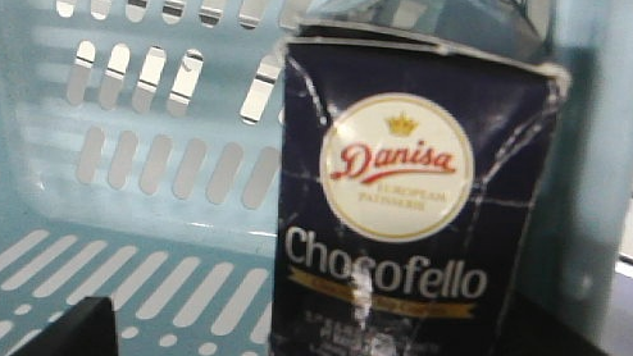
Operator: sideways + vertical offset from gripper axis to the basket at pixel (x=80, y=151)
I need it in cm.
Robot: left 10.4 cm, down 2.8 cm
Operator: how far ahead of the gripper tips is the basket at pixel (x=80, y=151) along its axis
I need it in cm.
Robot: 19.7 cm
